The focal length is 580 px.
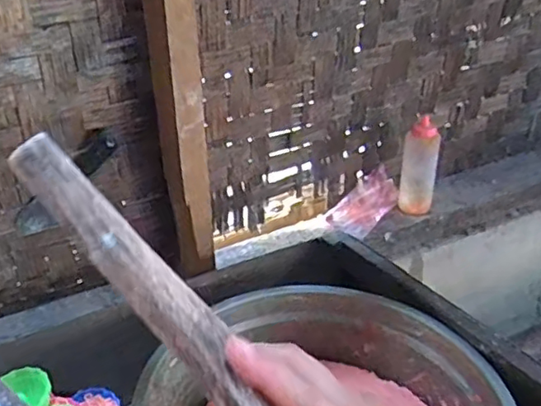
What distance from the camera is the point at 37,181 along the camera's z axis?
21.5 cm

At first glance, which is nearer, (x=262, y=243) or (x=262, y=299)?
(x=262, y=299)

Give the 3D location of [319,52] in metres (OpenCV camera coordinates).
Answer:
(0.081, -0.250, 0.980)

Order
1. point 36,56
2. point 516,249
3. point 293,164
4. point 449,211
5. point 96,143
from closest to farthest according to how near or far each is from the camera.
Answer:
point 36,56 → point 96,143 → point 293,164 → point 449,211 → point 516,249

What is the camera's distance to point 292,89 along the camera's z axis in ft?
3.24

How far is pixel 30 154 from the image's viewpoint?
21.4cm

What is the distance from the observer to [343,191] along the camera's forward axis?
115.4 cm

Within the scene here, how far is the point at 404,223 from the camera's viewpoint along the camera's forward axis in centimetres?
111.1

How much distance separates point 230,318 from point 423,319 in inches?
10.48

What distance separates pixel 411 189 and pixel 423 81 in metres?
0.20

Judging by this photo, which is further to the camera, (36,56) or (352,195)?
(352,195)

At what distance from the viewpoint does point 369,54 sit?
3.394 feet

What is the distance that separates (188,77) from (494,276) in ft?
2.85

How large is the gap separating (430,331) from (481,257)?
0.54 m

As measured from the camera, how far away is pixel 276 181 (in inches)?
41.57

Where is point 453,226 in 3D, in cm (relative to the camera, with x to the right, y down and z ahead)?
(36.3, 4.7, 118.9)

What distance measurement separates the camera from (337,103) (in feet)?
3.45

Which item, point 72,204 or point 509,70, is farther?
point 509,70

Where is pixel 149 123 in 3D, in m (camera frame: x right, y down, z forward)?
(-0.179, -0.118, 0.856)

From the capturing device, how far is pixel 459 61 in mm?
1141

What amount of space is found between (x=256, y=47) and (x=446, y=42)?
397 millimetres

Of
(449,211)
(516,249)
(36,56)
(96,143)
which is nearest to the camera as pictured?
(36,56)

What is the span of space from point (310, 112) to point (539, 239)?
643 mm
